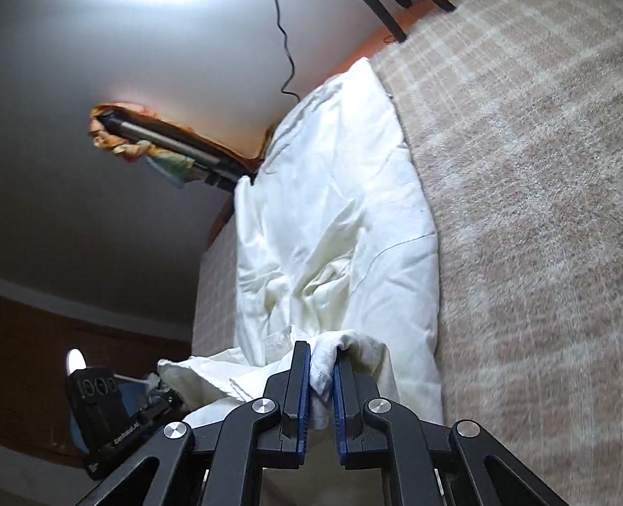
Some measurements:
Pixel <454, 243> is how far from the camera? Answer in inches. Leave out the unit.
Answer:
6
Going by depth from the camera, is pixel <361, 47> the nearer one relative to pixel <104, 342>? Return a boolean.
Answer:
True
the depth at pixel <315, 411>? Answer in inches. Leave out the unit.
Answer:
4
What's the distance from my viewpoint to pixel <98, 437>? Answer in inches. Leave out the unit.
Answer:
7
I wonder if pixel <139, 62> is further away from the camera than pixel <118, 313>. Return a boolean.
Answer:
False
